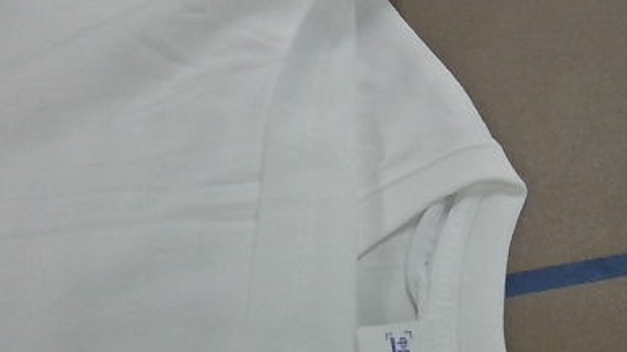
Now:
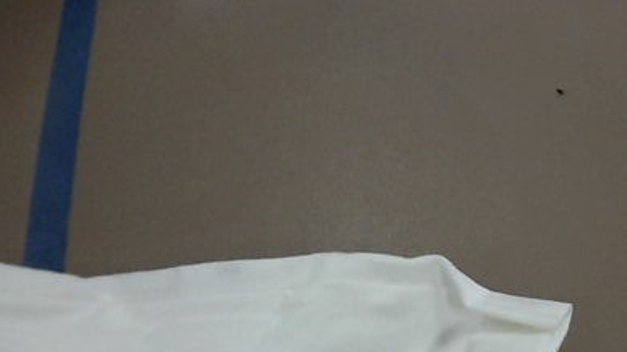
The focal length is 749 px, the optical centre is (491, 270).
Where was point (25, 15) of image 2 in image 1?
out of view
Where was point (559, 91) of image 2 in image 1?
out of view
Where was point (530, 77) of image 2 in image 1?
out of view
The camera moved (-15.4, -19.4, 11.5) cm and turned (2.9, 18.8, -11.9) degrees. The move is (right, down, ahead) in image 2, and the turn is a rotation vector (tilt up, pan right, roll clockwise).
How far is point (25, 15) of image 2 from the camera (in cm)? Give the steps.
In image 1: out of view, so can't triangulate
Depth by eye ≈ 24.5 cm
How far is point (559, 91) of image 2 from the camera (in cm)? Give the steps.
In image 1: out of view, so can't triangulate
Depth by eye ≈ 32.8 cm
